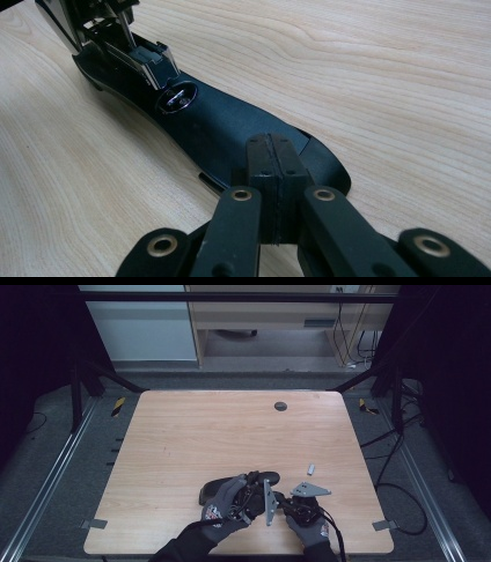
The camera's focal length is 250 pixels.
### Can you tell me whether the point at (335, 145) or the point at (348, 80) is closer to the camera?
The point at (335, 145), by the look of it.

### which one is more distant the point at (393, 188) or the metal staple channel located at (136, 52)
That's the metal staple channel located at (136, 52).

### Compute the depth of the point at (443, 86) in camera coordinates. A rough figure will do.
14cm from the camera.

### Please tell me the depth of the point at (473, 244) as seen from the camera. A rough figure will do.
Estimated at 10cm.

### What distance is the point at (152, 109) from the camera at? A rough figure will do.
Roughly 16cm from the viewpoint.

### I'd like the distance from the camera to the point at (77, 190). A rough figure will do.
The depth is 15cm.

